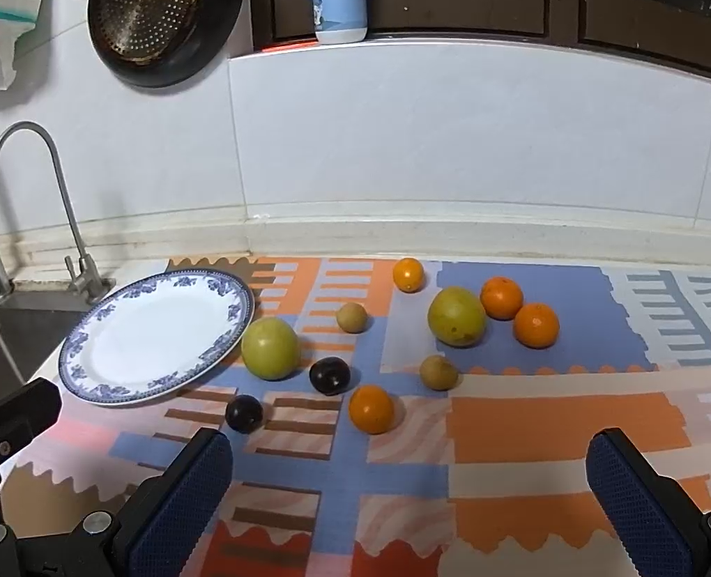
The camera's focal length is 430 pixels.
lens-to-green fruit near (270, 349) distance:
324 mm
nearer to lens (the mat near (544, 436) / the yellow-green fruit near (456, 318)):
the mat
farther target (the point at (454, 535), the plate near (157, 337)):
the plate near (157, 337)
